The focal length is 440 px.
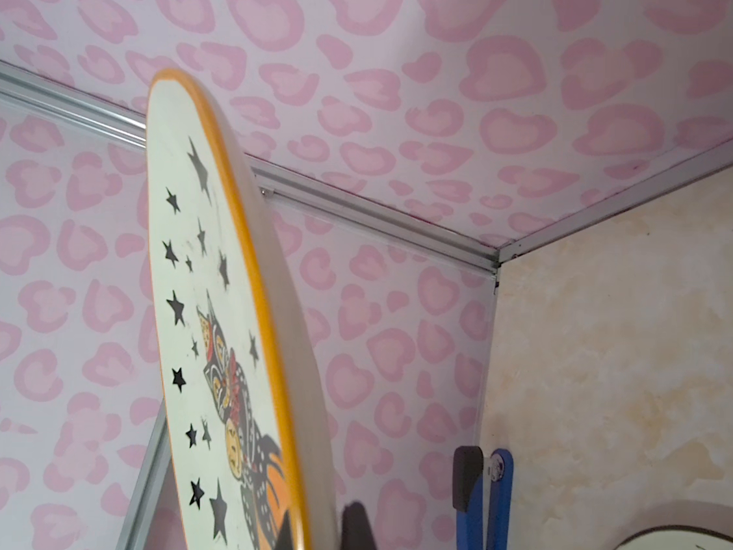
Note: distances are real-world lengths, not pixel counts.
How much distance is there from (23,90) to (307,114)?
0.376m

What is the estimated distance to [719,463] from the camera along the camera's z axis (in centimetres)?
33.2

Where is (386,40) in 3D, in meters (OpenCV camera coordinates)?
(0.015, -0.193, 0.392)

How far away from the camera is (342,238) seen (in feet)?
2.173

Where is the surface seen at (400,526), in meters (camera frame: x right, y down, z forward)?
(0.044, 0.328, 0.610)

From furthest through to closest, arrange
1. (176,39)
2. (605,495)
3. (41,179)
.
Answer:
1. (41,179)
2. (176,39)
3. (605,495)

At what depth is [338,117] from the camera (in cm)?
49.8

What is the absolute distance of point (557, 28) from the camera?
1.159 feet

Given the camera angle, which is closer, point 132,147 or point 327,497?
point 327,497

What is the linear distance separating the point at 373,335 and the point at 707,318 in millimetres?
383

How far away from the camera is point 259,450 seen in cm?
13.6

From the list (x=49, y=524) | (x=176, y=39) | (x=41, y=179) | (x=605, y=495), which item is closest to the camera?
(x=605, y=495)

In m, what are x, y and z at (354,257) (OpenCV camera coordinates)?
(-0.022, -0.023, 0.663)

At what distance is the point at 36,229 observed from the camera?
0.519 metres

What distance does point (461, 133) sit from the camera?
483 millimetres

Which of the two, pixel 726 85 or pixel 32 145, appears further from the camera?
pixel 32 145

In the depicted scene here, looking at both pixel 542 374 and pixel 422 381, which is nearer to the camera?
pixel 542 374

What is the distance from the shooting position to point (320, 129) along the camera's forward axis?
52.4 cm

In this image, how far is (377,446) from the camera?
2.039 feet

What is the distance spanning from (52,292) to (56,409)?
136 mm

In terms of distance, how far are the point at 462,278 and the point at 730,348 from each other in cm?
39.2

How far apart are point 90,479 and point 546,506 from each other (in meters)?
0.513

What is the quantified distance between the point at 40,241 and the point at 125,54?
0.809 feet
